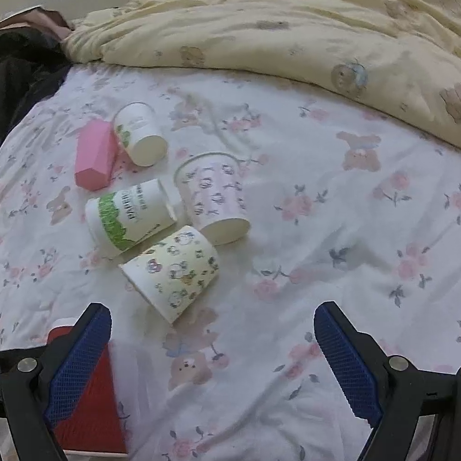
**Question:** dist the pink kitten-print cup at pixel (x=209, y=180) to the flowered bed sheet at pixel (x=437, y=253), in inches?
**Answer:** 8.6

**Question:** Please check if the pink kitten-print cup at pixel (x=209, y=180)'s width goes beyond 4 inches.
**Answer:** Nope

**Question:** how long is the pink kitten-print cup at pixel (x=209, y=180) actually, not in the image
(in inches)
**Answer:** 3.4

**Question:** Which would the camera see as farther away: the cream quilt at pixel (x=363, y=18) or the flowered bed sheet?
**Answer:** cream quilt

